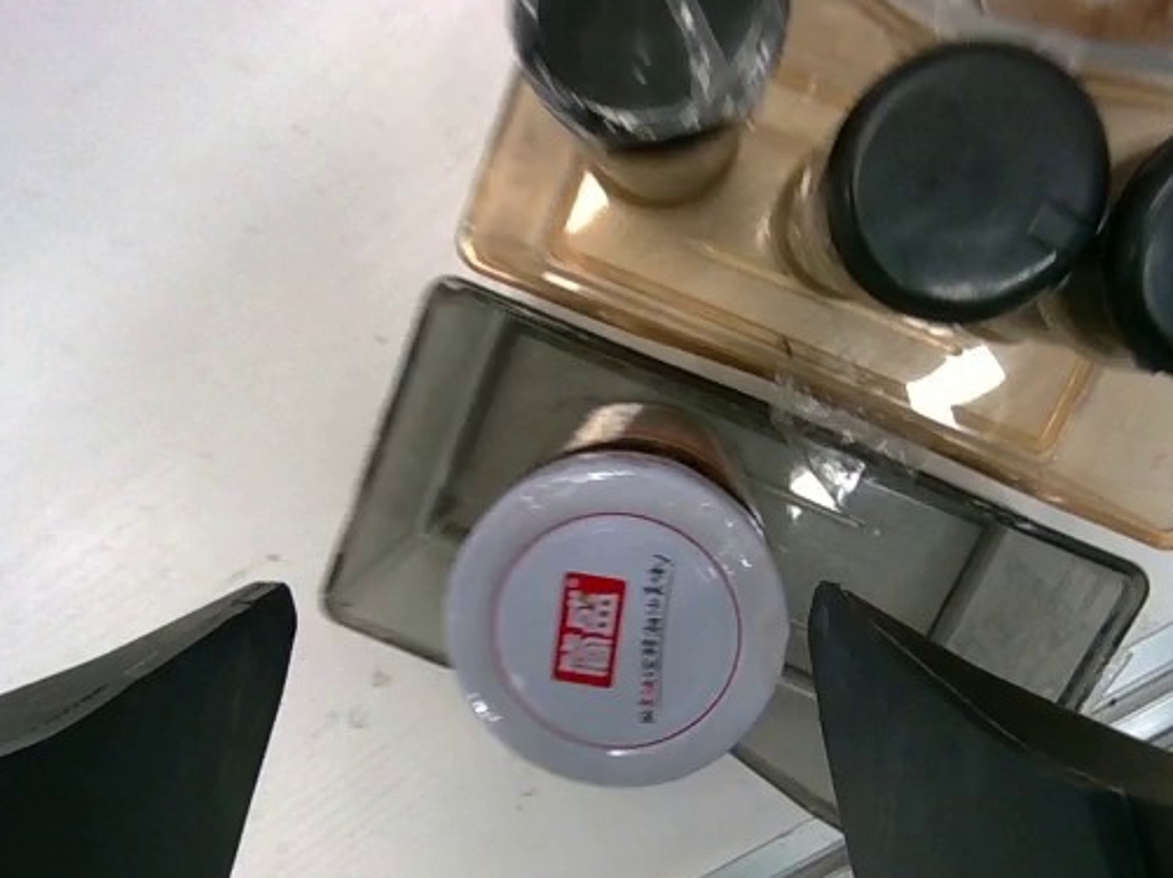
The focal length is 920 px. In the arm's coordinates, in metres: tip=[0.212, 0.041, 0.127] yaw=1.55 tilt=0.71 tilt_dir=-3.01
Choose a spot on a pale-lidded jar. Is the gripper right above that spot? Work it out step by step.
Pale-lidded jar: pixel (616, 612)
Where the gripper would land: (549, 612)
Gap right in the image ≈ 0.012 m
Gap up in the image ≈ 0.005 m
Image right, in the arm's axes = (cos(yaw), sin(yaw)) = (cos(1.55), sin(1.55)) = (0.021, 1.000)
Image up, in the arm's axes = (-sin(yaw), cos(yaw)) = (-1.000, 0.021)
Move = gap right × image right + gap up × image up = 0.012 × (0.021, 1.000) + 0.005 × (-1.000, 0.021) = (-0.005, 0.012) m
Goal = tip + move = (0.212, 0.041) + (-0.005, 0.012) = (0.207, 0.053) m
Distance to move = √((-0.005)² + 0.012²) = 0.013 m
Lined up (within 0.02 m)? 0.013 < 0.02, so yes
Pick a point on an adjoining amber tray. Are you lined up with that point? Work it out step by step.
Adjoining amber tray: pixel (1057, 439)
Where the gripper would land: (549, 612)
Gap right in the image ≈ 0.115 m
Gap up in the image ≈ 0.019 m
Image right, in the arm's axes = (cos(yaw), sin(yaw)) = (cos(1.55), sin(1.55)) = (0.021, 1.000)
Image up, in the arm's axes = (-sin(yaw), cos(yaw)) = (-1.000, 0.021)
Move = gap right × image right + gap up × image up = 0.115 × (0.021, 1.000) + 0.019 × (-1.000, 0.021) = (-0.017, 0.115) m
Goal = tip + move = (0.212, 0.041) + (-0.017, 0.115) = (0.195, 0.156) m
Distance to move = √((-0.017)² + 0.115²) = 0.116 m
Lined up (within 0.02 m)? 0.116 ≥ 0.02, so no
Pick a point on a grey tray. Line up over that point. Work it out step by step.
Grey tray: pixel (424, 439)
Where the gripper would land: (549, 612)
Gap right in the image ≈ -0.038 m
Gap up in the image ≈ 0.021 m
Image right, in the arm's axes = (cos(yaw), sin(yaw)) = (cos(1.55), sin(1.55)) = (0.021, 1.000)
Image up, in the arm's axes = (-sin(yaw), cos(yaw)) = (-1.000, 0.021)
Move = gap right × image right + gap up × image up = -0.038 × (0.021, 1.000) + 0.021 × (-1.000, 0.021) = (-0.022, -0.038) m
Goal = tip + move = (0.212, 0.041) + (-0.022, -0.038) = (0.190, 0.003) m
Distance to move = √((-0.022)² + (-0.038)²) = 0.044 m
Lined up before moving (within 0.02 m)? 0.044 ≥ 0.02, so no
